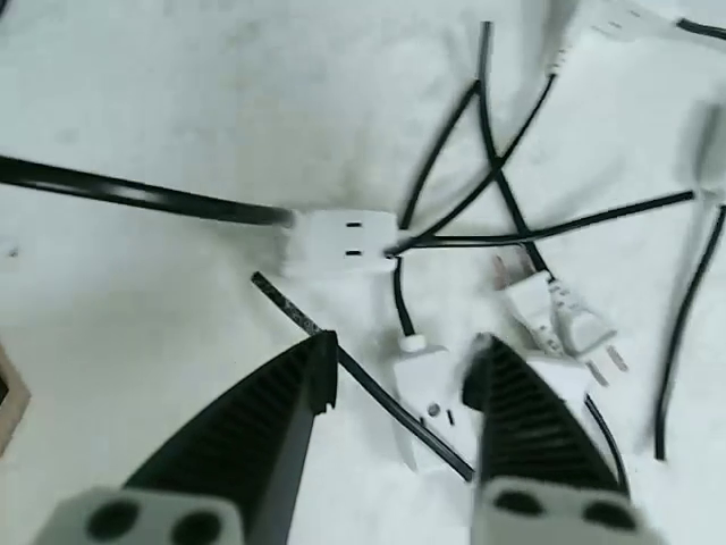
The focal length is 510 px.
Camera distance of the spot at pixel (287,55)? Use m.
0.24 m
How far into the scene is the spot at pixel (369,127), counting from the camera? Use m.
0.24 m
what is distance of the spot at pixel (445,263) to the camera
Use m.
0.24 m
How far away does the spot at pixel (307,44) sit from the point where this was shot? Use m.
0.24 m
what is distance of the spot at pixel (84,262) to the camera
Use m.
0.22 m
